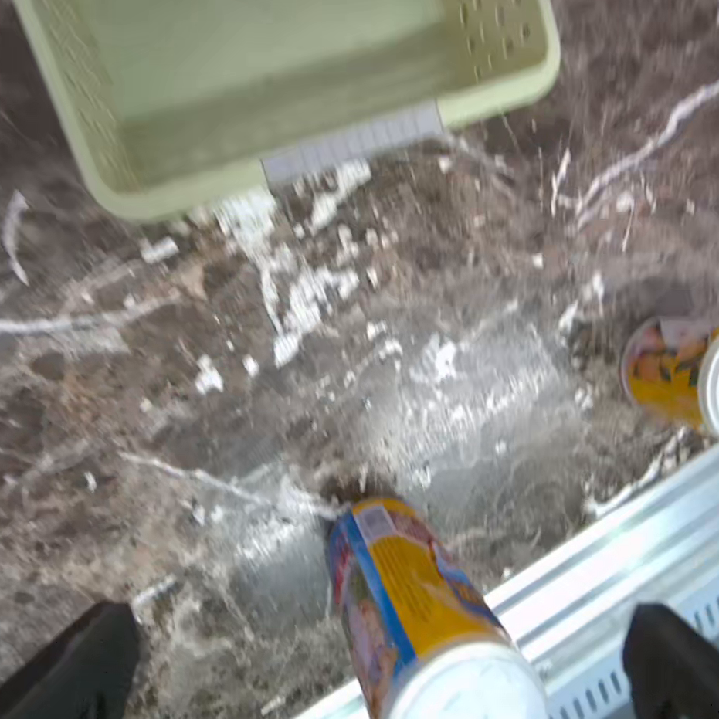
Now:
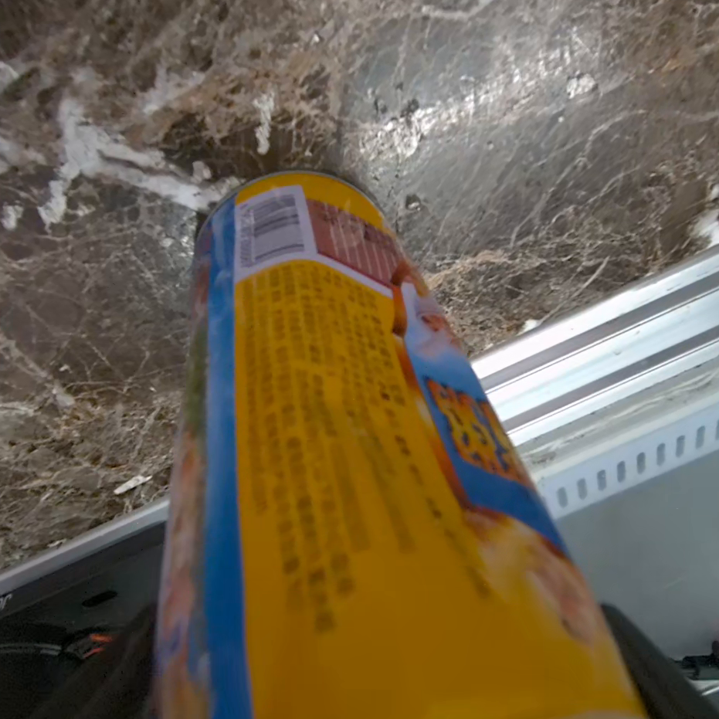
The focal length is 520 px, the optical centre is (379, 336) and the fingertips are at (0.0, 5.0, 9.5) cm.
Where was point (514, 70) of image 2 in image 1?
[469, 444]
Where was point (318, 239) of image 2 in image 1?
[395, 525]
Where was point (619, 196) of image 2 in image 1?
[535, 494]
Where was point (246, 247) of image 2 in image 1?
[366, 531]
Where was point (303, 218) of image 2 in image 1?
[387, 517]
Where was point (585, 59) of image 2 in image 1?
[500, 436]
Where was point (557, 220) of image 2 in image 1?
[506, 509]
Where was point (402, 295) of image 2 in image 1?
[433, 546]
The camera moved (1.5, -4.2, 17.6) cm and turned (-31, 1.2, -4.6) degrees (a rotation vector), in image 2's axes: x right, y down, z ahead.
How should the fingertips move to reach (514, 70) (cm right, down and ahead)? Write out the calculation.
Match in image 1: (469, 444)
Lens distortion: small, but non-square pixels can throw off triangulation
Estimated depth ≈ 14.6 cm
Right of the camera ≈ 3.8 cm
Down from the camera ≈ -7.0 cm
Offset = (right, down, depth) − fingertips = (3.8, -7.0, 14.6) − (0.0, 5.0, 9.5) = (3.8, -12.0, 5.1) cm
Between the fingers? no
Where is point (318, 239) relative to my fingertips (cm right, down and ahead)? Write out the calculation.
Match in image 1: (395, 525)
Lens distortion: small
Without the rotation = (395, 525) rotated by (31, -1.2, 4.6) degrees = (380, 235)
Parallax in x = 380 − 318 = 62 px
Pixels from centre = 380 − 379 = 1 px
Depth = (focal length × move right − pixels from centre × move ahead) ÷ parallax = (520 × 1.5 − 1 × 17.6) ÷ 62 = (780 − 17.6) ÷ 62 = 762.4 ÷ 62 = 12.3 cm
Right of the camera = (x − centre x) × depth ÷ focal length = (318 − 379) × 12.3 ÷ 520 = -1.4 cm
Down from the camera = (y − centre y) × depth ÷ focal length = (239 − 336) × 12.3 ÷ 520 = -2.3 cm
Offset = (right, down, depth) − fingertips = (-1.4, -2.3, 12.3) − (0.0, 5.0, 9.5) = (-1.4, -7.3, 2.8) cm
Between the fingers? no
